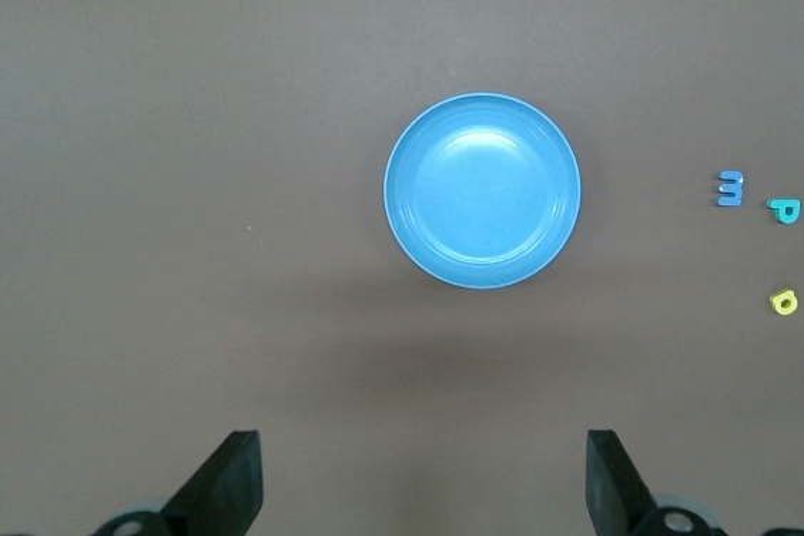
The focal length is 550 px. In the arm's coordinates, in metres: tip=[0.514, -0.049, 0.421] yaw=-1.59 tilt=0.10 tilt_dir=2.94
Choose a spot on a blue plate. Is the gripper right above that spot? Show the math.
Blue plate: pixel (482, 174)
Where the gripper would land: (458, 218)
Gap right in the picture ~ 0.026 m
Gap up in the picture ~ 0.045 m
Picture right, in the arm's axes = (cos(yaw), sin(yaw)) = (cos(-1.59), sin(-1.59)) = (-0.019, -1.000)
Picture up, in the arm's axes = (-sin(yaw), cos(yaw)) = (1.000, -0.019)
Move = gap right * picture right + gap up * picture up = 0.026 * (-0.019, -1.000) + 0.045 * (1.000, -0.019) = (0.045, -0.027) m
New position = tip + move = (0.514, -0.049) + (0.045, -0.027) = (0.559, -0.076) m
Distance to move = sqrt(0.045**2 + (-0.027)**2) = 0.052 m
Lined up (within 0.02 m)? 0.052 >= 0.02, so no
